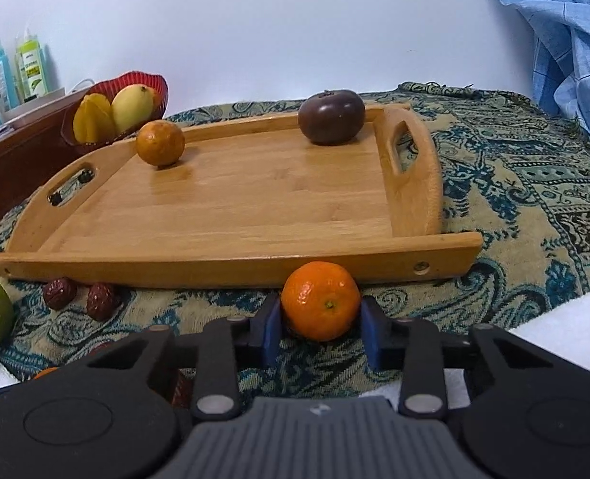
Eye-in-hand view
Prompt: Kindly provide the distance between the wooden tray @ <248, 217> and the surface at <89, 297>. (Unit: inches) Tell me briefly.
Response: Roughly 4.9 inches.

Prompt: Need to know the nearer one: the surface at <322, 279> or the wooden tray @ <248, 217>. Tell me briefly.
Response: The surface at <322, 279>, by the look of it.

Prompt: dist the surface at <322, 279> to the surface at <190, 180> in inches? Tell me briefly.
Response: Just about 8.8 inches.

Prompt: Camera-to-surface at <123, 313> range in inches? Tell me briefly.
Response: Approximately 8.1 inches.

